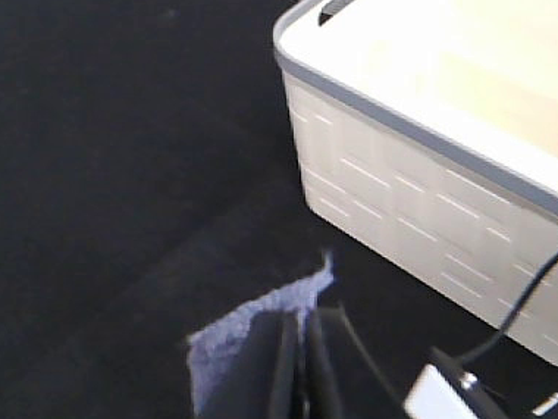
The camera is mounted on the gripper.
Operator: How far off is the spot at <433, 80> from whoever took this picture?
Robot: 80.8 centimeters
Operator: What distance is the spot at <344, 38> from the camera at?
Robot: 70.0 centimeters
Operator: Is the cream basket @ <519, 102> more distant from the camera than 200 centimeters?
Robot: no
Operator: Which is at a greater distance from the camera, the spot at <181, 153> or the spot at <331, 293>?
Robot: the spot at <181, 153>
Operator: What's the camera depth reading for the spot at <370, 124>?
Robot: 57.2 centimeters
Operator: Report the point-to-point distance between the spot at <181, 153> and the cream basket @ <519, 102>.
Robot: 36.8 centimeters
